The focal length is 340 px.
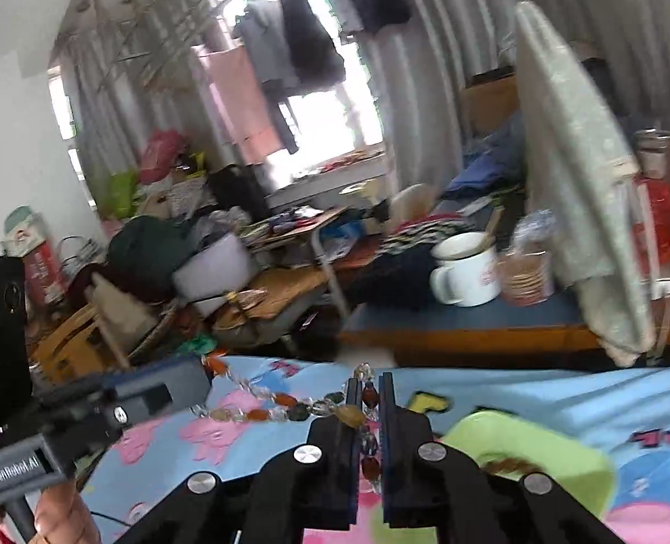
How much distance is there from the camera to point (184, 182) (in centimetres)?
228.6

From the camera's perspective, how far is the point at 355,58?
155.6 cm

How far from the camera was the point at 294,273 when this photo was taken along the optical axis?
1.862 m

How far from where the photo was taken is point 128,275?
153.1 cm

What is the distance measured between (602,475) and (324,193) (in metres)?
2.038

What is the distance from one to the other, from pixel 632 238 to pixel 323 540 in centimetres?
44.4

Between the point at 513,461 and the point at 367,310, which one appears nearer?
the point at 513,461

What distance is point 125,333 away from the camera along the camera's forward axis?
147.0cm

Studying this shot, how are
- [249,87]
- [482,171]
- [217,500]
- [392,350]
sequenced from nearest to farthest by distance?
[217,500] → [392,350] → [482,171] → [249,87]

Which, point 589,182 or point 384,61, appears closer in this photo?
point 589,182

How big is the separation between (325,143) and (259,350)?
50.45 inches

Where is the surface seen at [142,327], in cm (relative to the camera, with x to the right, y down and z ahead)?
(-101.3, 26.3, 156.1)

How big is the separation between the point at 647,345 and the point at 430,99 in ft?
4.459

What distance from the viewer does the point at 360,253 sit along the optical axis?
1.884 meters

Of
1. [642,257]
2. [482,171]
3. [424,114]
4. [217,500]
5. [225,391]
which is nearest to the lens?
[217,500]

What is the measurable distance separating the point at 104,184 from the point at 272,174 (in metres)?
1.308

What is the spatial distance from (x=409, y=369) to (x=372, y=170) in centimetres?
156.7

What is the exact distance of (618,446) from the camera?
0.698 feet

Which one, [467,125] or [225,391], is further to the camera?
[467,125]

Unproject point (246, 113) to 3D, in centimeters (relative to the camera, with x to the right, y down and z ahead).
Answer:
(-48.2, -84.5, 163.5)

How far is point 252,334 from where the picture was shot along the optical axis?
1.476 m

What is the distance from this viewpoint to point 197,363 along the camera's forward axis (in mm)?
120

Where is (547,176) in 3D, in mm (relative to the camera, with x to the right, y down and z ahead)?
(258, -125, 350)
